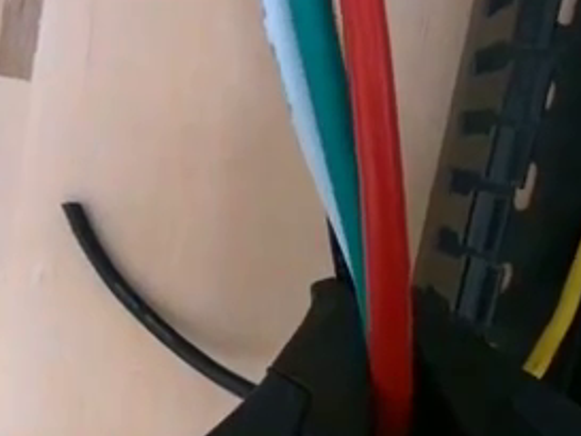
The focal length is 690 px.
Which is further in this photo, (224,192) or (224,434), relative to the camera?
(224,192)

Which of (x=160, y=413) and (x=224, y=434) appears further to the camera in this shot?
(x=160, y=413)

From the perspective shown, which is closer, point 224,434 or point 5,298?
point 224,434

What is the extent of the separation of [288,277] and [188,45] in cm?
6.5

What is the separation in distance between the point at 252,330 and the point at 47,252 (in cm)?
5.7

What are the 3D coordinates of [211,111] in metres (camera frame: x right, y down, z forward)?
(-0.020, -0.027, 0.178)

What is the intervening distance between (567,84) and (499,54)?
0.124ft

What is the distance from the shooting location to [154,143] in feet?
0.586

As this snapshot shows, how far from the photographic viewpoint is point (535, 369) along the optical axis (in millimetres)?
181

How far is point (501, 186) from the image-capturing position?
0.143 metres

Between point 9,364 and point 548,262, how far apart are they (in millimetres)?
145

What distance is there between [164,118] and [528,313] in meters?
0.109

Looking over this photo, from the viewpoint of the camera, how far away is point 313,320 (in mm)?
92

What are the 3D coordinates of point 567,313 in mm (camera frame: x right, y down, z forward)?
(74, 25, 180)

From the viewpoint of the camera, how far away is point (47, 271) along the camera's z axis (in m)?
0.181

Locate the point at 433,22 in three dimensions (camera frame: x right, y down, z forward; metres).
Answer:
(0.037, -0.051, 0.178)

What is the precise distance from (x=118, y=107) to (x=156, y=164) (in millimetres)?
17

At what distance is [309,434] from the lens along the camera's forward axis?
0.204ft

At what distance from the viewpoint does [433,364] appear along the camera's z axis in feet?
0.257

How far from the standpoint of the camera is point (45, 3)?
0.175 metres

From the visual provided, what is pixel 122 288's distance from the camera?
0.180 metres
